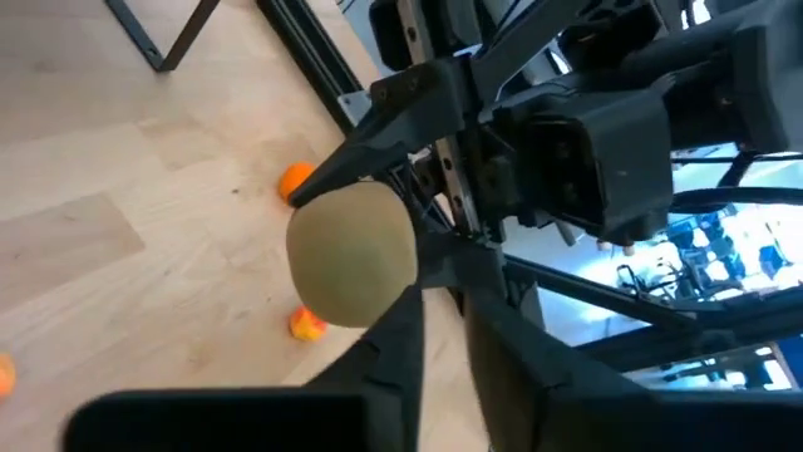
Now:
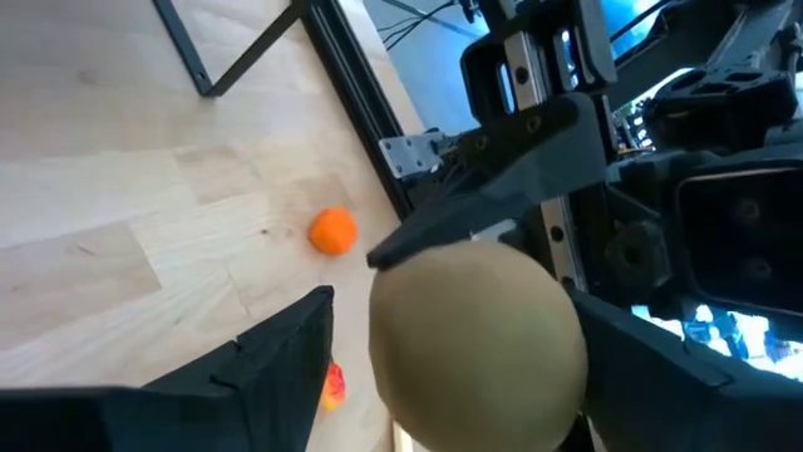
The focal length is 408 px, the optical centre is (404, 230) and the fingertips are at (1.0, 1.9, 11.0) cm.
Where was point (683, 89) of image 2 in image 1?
[585, 15]
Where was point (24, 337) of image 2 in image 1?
[30, 294]
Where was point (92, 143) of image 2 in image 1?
[58, 125]
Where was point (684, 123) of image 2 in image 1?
[592, 45]
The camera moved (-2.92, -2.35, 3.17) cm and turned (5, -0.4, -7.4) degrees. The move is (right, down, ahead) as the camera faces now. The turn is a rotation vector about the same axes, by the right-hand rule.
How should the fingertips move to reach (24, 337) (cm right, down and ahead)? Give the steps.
In image 1: (30, 294)
Lens distortion: small
Corrected for the turn = (30, 294) rotated by (-5, 0.4, 7.4) degrees = (23, 281)
Disparity in y = 281 − 337 = -56 px
Pixels from centre = 281 − 230 = 51 px
Depth = (focal length × move down − pixels from centre × move ahead) ÷ disparity = (408 × (-2.35) − 51 × 3.17) ÷ (-56) = (-958.8 − 161.67) ÷ (-56) = -1120.47 ÷ (-56) = 20.0 cm
Right of the camera ≈ -18.9 cm
Down from the camera ≈ 5.3 cm
From the fingertips = (right, down, depth) − fingertips = (-18.9, 5.3, 20.0) − (1.0, 1.9, 11.0) = (-19.9, 3.4, 9.0) cm
Is that point where the fingertips would close? no
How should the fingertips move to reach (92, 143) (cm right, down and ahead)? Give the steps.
In image 1: (58, 125)
Lens distortion: small, but the shift is too small to rely on once the turn is undone
Depth ≈ 25.3 cm
Right of the camera ≈ -19.7 cm
Down from the camera ≈ -5.4 cm
From the fingertips = (right, down, depth) − fingertips = (-19.7, -5.4, 25.3) − (1.0, 1.9, 11.0) = (-20.7, -7.3, 14.3) cm
Is that point where the fingertips would close? no
